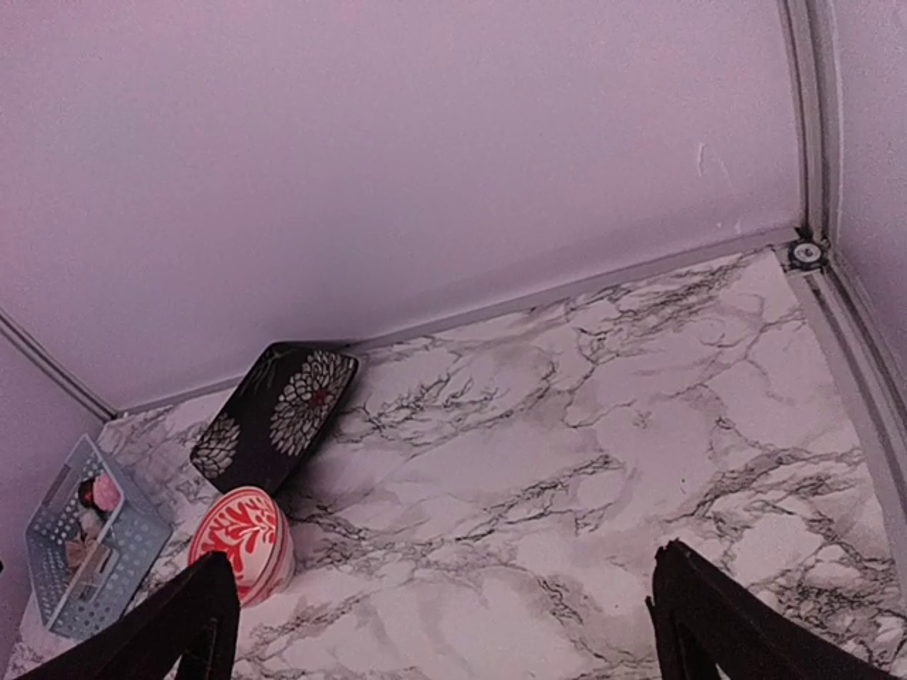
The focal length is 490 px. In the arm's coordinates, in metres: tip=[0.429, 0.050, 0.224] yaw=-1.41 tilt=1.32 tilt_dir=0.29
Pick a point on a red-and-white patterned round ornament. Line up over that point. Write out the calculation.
Red-and-white patterned round ornament: pixel (241, 539)
Going straight down, the gripper lands at: (608, 674)
Error right in the image ~ -0.297 m
Error up in the image ~ 0.136 m
Image right, in the arm's axes = (cos(yaw), sin(yaw)) = (cos(-1.41), sin(-1.41)) = (0.160, -0.987)
Image up, in the arm's axes = (-sin(yaw), cos(yaw)) = (0.987, 0.160)
Move = error right * image right + error up * image up = -0.297 * (0.160, -0.987) + 0.136 * (0.987, 0.160) = (0.087, 0.315) m
New position = tip + move = (0.429, 0.050) + (0.087, 0.315) = (0.516, 0.365) m
Length of the move = sqrt(0.087**2 + 0.315**2) = 0.327 m
Already lined up (within 0.02 m)? 0.327 >= 0.02, so no
